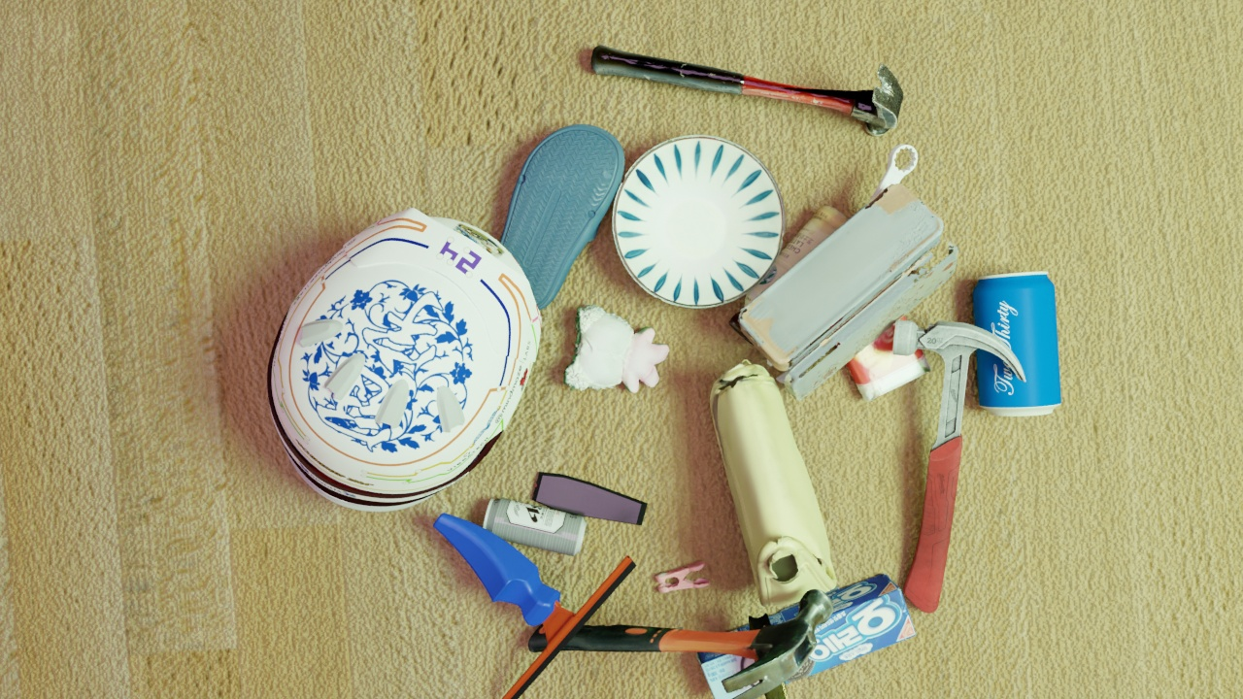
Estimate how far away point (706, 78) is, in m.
0.906
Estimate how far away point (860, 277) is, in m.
0.854
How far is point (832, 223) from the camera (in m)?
0.918
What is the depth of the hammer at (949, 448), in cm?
92.8
